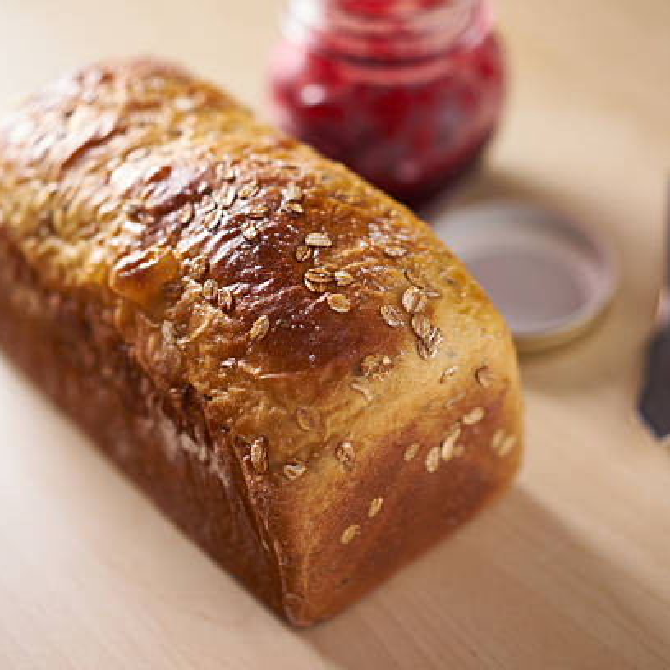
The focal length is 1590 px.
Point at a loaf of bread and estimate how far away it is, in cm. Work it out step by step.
Position in the image: (243, 330)
Opposite edges: (2, 123), (460, 523)
Size in pixels = √((460 - 2)² + (523 - 123)²) = 608 px
True size ≈ 17.8 cm
Distance from the camera = focal length · true size / size in pixels = 1590 · 17.8 / 608 = 46.5 cm
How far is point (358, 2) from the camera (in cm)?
55.8
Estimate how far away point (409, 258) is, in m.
0.461
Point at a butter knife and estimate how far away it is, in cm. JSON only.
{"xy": [667, 335], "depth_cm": 54.8}
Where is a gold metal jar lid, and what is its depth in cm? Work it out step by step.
Position in the image: (532, 270)
Opposite edges: (449, 212), (598, 316)
Size in pixels = √((598 - 449)² + (316 - 212)²) = 182 px
True size ≈ 6.4 cm
Distance from the camera = focal length · true size / size in pixels = 1590 · 6.4 / 182 = 55.9 cm
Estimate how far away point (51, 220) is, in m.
0.485
